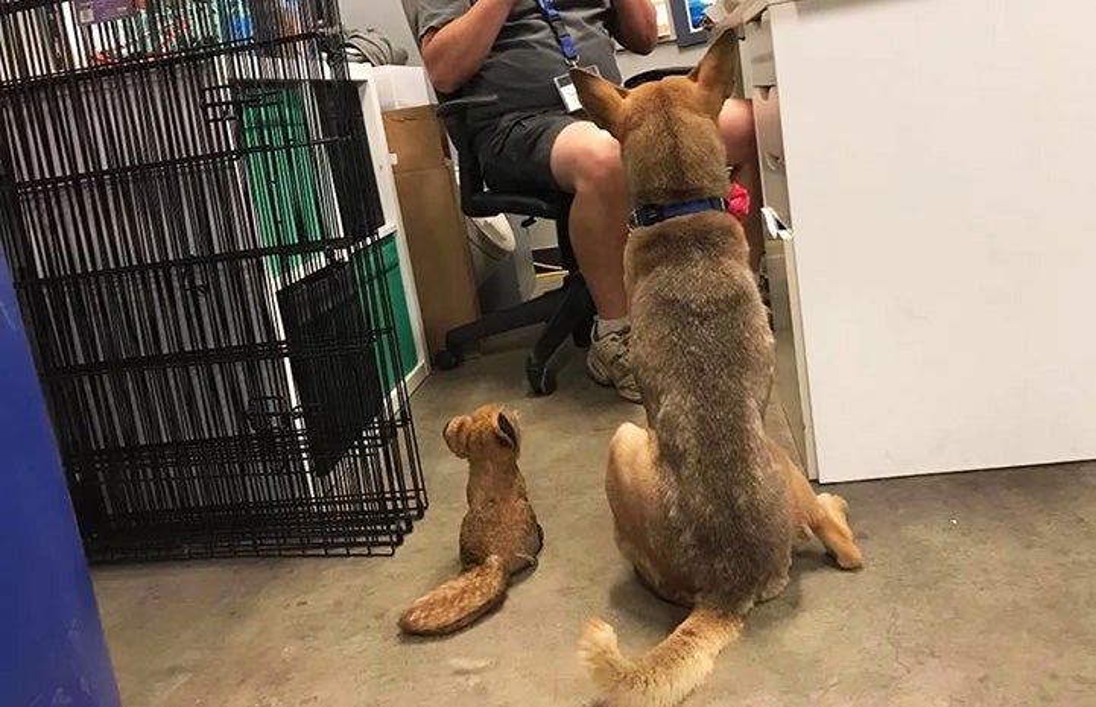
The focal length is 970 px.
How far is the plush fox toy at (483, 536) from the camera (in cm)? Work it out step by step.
Edge pixels: (499, 404), (444, 635)
Actual span: about 38.8 cm
Apparent span = sqrt((499 - 444)^2 + (635 - 404)^2) = 237 px
Depth = focal length * actual span / apparent span = 970 * 38.8 / 237 = 158.8 cm
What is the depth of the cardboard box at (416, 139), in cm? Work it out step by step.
Edge pixels: (411, 107), (420, 169)
Actual span: about 19.3 cm
Apparent span = sqrt((420 - 411)^2 + (169 - 107)^2) = 63 px
Depth = focal length * actual span / apparent span = 970 * 19.3 / 63 = 297.2 cm
